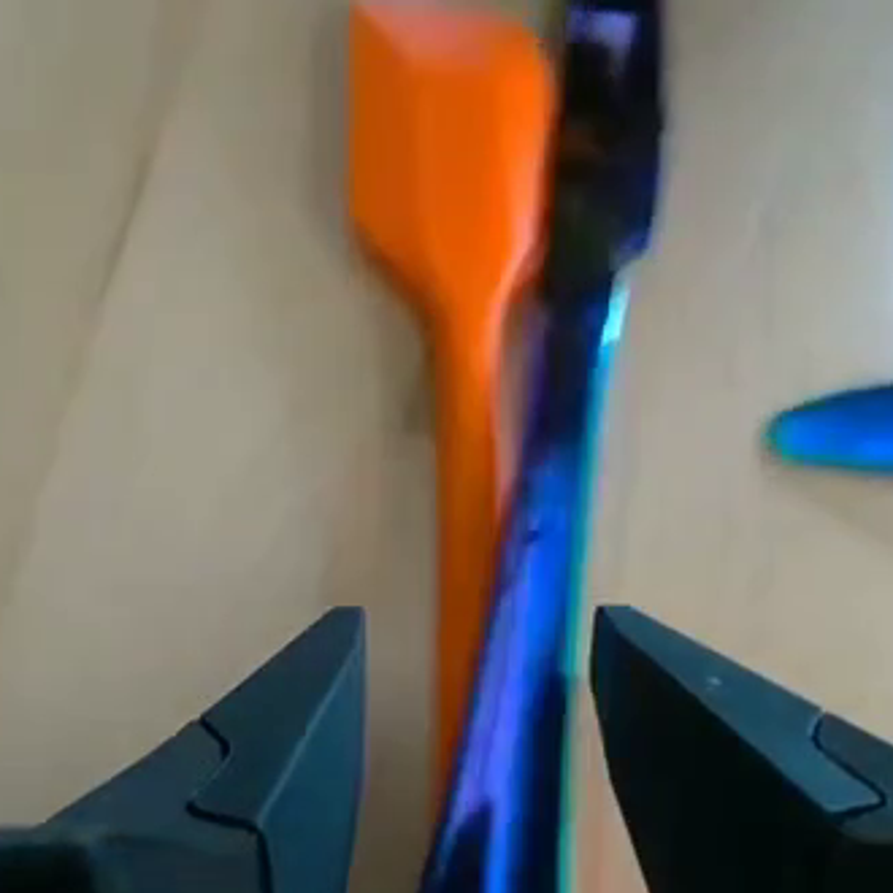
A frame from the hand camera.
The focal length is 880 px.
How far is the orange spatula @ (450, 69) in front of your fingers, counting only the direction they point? About 2.9in along the axis.
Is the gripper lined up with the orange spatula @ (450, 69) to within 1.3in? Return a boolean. False
